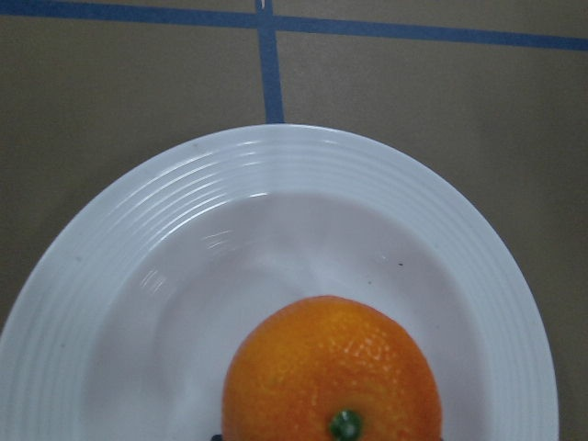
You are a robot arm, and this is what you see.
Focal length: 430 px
Prompt: Tell me how far into the scene the plate at (138, 239) sits, measured from the camera.
Response: approximately 0.164 m

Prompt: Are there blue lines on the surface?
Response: Yes, there are.

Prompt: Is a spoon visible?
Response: No, there is no spoon in view.

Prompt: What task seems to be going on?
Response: An orange fruit seems to be being picked up from or placed on a white plate.

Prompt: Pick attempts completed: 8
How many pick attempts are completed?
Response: 8 pick attempts

